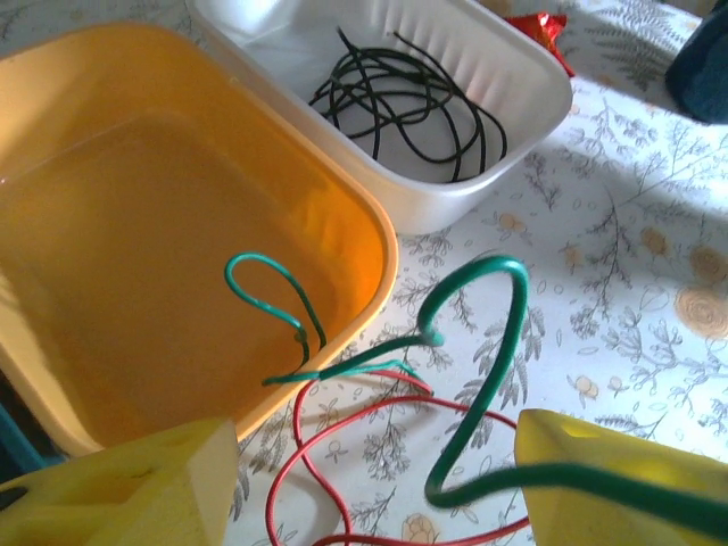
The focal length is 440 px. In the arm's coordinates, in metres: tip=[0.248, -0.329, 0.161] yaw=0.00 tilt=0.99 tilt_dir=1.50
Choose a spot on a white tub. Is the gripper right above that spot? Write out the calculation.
White tub: at (535, 92)
Where the gripper would land: (345, 491)
Error right in the image ≈ 0.122 m
Error up in the image ≈ 0.239 m
Image right, in the arm's axes = (cos(yaw), sin(yaw)) = (cos(0.00), sin(0.00)) = (1.000, 0.000)
Image up, in the arm's axes = (-sin(yaw), cos(yaw)) = (0.000, 1.000)
Move = error right × image right + error up × image up = 0.122 × (1.000, 0.000) + 0.239 × (0.000, 1.000) = (0.122, 0.239) m
Target = tip + move = (0.248, -0.329) + (0.122, 0.239) = (0.370, -0.090) m
Length of the move = √(0.122² + 0.239²) = 0.268 m
Lined up (within 0.02 m)? 0.268 ≥ 0.02, so no
